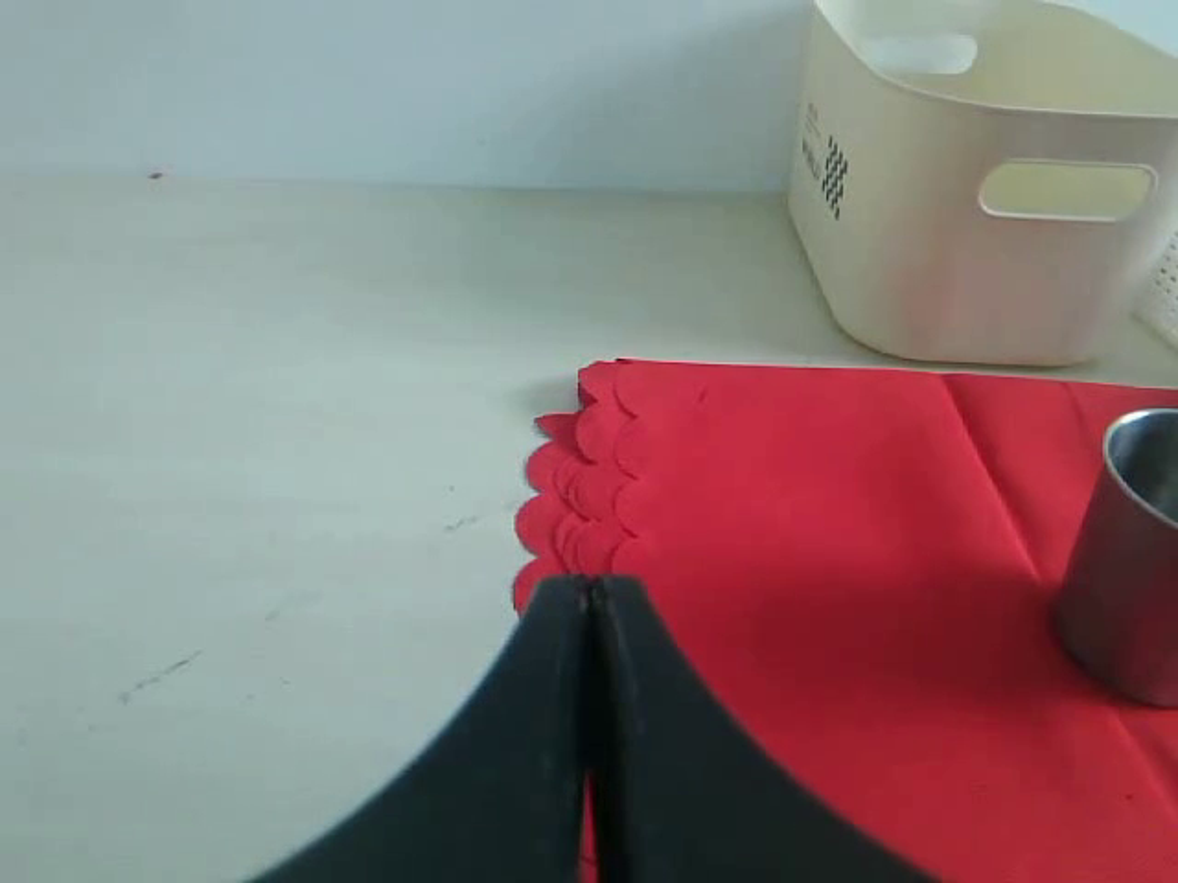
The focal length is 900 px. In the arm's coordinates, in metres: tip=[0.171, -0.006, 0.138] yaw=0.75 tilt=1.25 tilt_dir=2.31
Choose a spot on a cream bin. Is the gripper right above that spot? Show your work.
Cream bin: pixel (974, 183)
Spot straight below the gripper: below the image
Gap right in the image ≈ 0.182 m
Gap up in the image ≈ 0.323 m
Image right, in the arm's axes = (cos(yaw), sin(yaw)) = (cos(0.75), sin(0.75)) = (0.732, 0.682)
Image up, in the arm's axes = (-sin(yaw), cos(yaw)) = (-0.682, 0.732)
Move = gap right * image right + gap up * image up = 0.182 * (0.732, 0.682) + 0.323 * (-0.682, 0.732) = (-0.087, 0.361) m
Target = tip + move = (0.171, -0.006) + (-0.087, 0.361) = (0.084, 0.355) m
Distance to move = sqrt((-0.087)^2 + 0.361^2) = 0.371 m
Lined up (within 0.02 m)? 0.371 >= 0.02, so no
